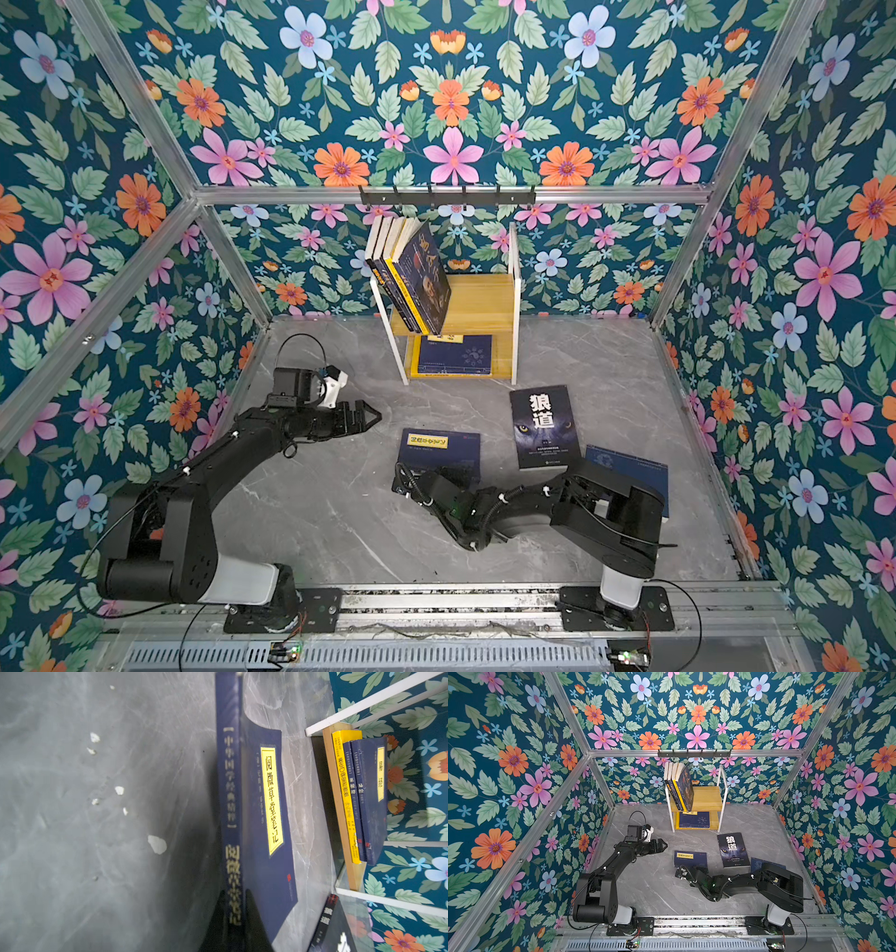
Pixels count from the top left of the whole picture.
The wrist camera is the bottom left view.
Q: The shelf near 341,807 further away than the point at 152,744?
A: yes
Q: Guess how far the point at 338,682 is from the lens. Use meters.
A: 0.412 m
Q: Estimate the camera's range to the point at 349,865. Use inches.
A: 10.7 in
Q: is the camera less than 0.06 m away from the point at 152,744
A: no
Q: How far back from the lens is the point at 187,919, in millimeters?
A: 111 mm
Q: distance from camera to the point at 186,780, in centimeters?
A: 11.8 cm
